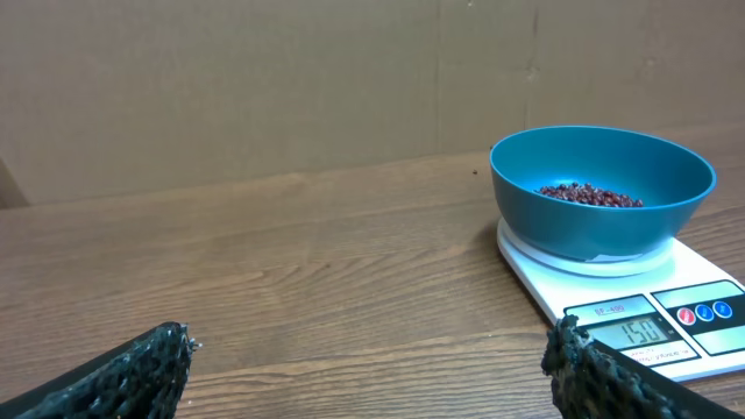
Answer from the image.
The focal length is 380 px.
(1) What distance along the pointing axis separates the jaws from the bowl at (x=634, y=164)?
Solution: Approximately 27.6 cm
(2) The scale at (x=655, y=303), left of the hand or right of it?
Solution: Right
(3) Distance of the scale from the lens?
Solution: Approximately 28.6 cm
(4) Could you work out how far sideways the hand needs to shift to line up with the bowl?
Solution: Right by 25.3 cm
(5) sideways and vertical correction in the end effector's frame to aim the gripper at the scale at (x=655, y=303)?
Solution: Right by 21.6 cm, then down by 11.7 cm
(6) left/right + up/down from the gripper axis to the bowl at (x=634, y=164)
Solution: Right by 25.3 cm, then down by 4.8 cm
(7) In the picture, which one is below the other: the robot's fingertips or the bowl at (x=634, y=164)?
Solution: The robot's fingertips
